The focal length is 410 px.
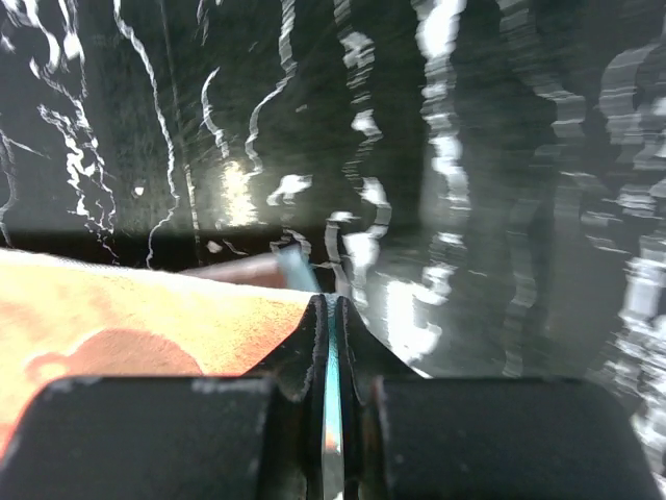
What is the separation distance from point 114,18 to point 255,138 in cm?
8.6

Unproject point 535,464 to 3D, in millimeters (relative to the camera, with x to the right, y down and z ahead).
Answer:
(15, 15, 30)

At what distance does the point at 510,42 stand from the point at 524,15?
0.47 inches

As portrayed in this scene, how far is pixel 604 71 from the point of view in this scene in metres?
0.18

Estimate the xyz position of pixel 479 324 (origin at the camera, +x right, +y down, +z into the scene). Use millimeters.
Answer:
(78, 38, 224)

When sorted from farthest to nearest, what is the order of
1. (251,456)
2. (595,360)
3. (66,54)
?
(595,360)
(66,54)
(251,456)

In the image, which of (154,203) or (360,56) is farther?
(154,203)

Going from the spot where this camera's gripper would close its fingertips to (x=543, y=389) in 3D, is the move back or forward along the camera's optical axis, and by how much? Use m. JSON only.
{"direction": "back", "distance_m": 0.116}

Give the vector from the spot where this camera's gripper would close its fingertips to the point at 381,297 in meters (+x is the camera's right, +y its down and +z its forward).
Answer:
(0.026, 0.004, 0.075)

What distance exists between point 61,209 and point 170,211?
64mm

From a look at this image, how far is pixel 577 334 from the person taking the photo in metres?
0.22

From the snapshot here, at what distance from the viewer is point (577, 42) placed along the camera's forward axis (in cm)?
17.9

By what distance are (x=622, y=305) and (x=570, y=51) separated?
131 millimetres

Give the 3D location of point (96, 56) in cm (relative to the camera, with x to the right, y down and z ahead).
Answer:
(-11.9, -9.8, 19.9)

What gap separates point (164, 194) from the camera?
217mm

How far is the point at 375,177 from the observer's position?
205mm

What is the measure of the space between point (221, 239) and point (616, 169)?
0.20 metres

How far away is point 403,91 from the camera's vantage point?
19.1cm

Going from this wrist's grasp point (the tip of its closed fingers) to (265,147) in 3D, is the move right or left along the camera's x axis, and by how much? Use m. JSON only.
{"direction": "left", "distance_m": 0.034}

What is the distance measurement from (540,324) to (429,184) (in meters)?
0.10

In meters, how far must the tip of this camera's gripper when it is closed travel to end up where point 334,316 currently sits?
0.03

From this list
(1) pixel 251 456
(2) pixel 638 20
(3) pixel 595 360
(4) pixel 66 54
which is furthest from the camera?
(3) pixel 595 360

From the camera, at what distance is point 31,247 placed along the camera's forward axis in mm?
235

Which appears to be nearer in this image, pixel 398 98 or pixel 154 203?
pixel 398 98

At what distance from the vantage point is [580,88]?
0.18m

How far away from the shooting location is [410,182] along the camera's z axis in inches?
8.03
